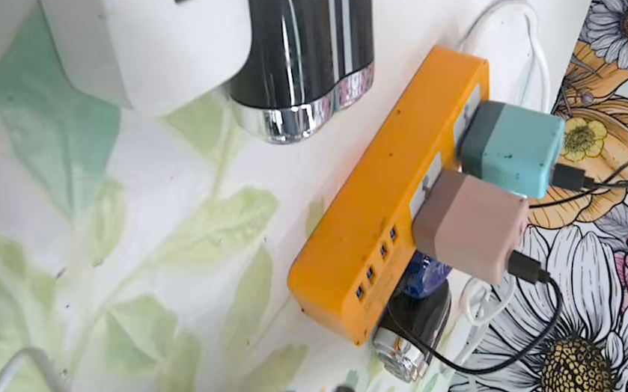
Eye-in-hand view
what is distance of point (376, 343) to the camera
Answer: 35.5 cm
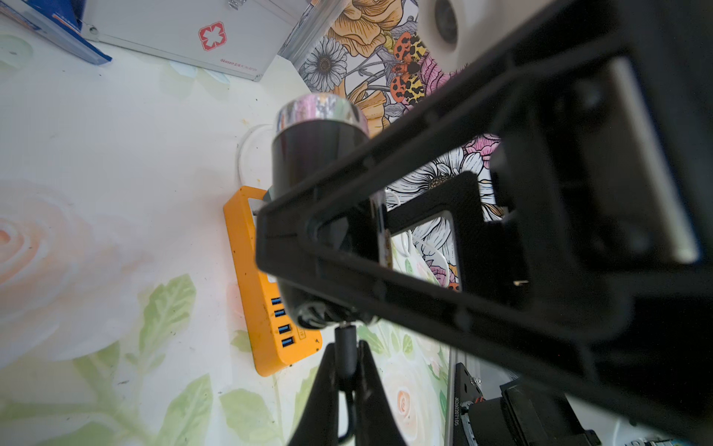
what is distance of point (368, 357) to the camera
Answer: 8.4 cm
